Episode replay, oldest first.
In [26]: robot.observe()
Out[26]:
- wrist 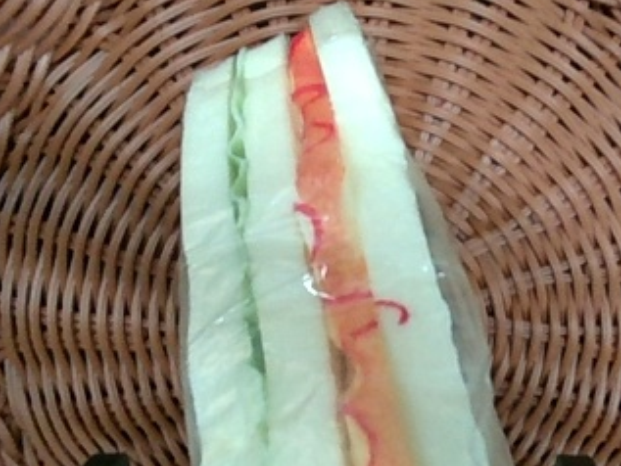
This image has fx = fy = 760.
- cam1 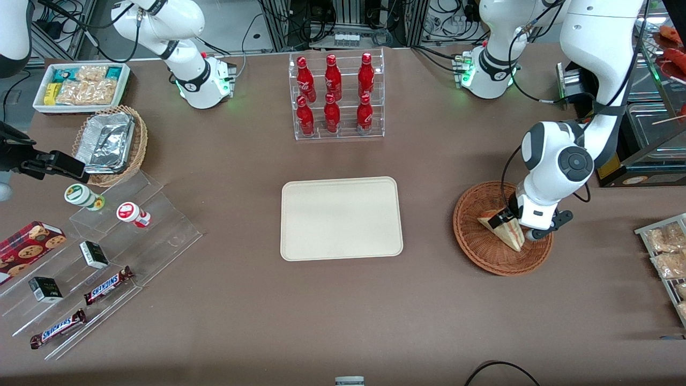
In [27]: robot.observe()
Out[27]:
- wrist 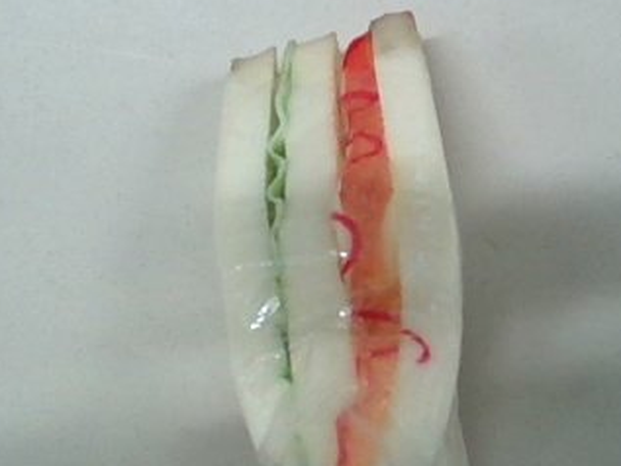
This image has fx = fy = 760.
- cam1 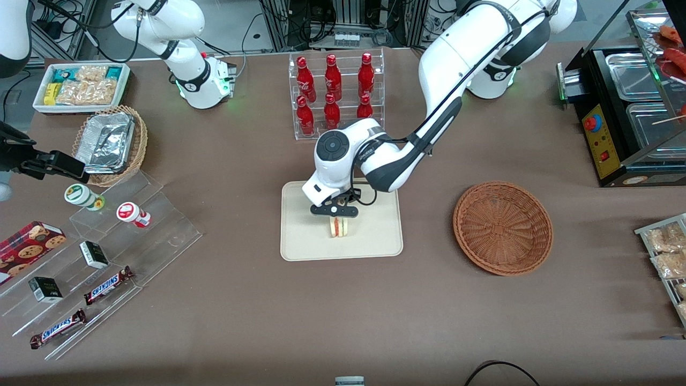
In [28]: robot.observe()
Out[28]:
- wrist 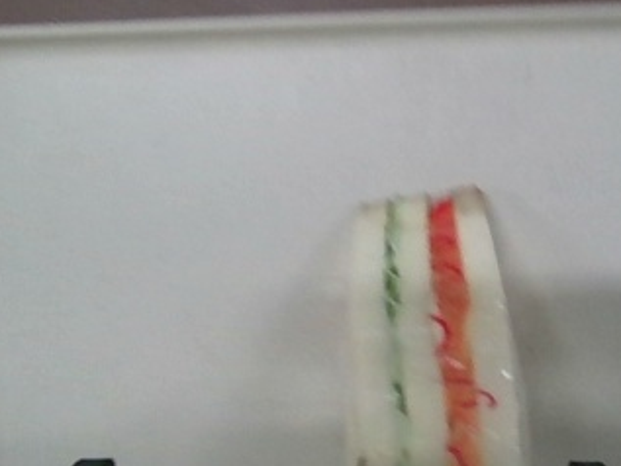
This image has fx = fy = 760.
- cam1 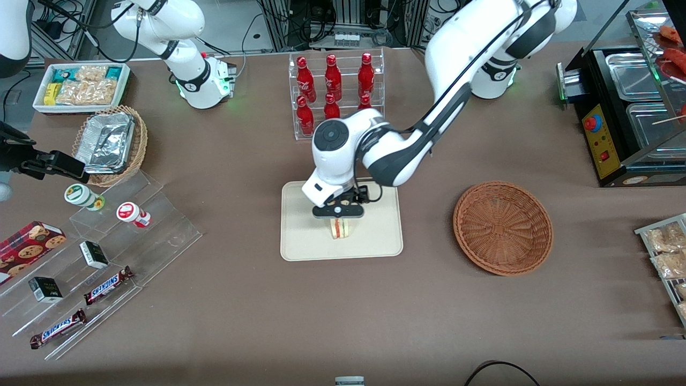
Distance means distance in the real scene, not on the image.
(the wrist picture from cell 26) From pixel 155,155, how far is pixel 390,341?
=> 11.0 cm
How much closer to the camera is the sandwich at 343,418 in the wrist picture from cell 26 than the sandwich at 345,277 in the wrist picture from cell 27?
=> 2.3 cm
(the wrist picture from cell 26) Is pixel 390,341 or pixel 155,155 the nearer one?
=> pixel 390,341
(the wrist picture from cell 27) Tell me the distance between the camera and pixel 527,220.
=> 21.1 cm
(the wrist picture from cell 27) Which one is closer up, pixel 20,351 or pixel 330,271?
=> pixel 330,271
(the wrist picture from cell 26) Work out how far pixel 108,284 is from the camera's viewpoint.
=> 22.7 cm
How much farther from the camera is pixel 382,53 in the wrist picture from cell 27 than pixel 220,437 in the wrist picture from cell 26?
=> 3.9 cm
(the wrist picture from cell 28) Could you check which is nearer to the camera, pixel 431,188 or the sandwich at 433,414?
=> the sandwich at 433,414
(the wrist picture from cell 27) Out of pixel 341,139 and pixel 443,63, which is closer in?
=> pixel 341,139
